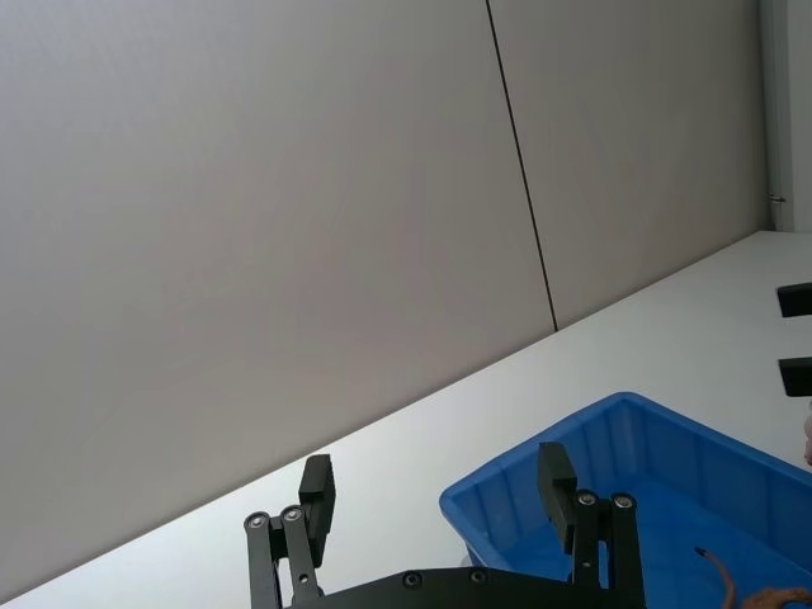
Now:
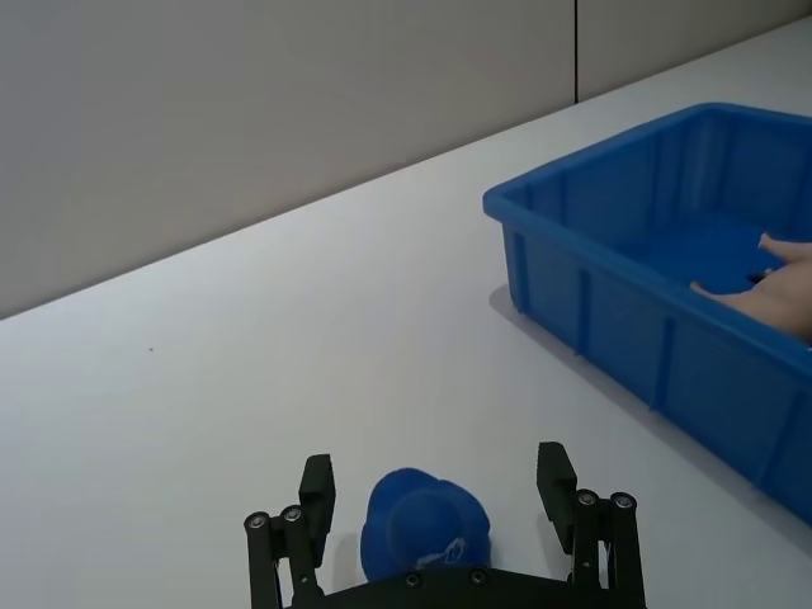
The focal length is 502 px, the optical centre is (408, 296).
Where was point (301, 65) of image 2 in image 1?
[319, 342]
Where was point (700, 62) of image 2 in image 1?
[664, 283]
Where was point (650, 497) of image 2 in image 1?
out of view
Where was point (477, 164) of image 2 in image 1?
[468, 404]
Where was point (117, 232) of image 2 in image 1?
[173, 487]
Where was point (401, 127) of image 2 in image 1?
[404, 373]
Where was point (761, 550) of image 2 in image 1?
out of view
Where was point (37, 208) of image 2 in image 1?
[114, 476]
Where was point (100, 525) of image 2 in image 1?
out of view
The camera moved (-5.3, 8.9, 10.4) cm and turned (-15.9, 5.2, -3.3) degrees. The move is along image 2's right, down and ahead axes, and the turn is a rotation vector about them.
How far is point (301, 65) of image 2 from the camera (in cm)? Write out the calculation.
Same point in image 1: (319, 342)
Lens distortion: small
With the camera's turn undone = (319, 342) rotated by (15.9, -5.2, 3.3) degrees = (271, 194)
Parallax in y = 194 - 65 = 129 px
Pixels from centre = 194 - 296 = -102 px
Depth = (focal length × move down - pixels from centre × move ahead) / parallax = (502 × 8.9 - (-102) × 10.4) / 129 = (4467.8 - (-1060.8)) / 129 = 5528.6 / 129 = 42.9 cm
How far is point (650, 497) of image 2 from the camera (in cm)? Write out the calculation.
Same point in image 1: out of view, so can't triangulate
Depth ≈ 18.7 cm
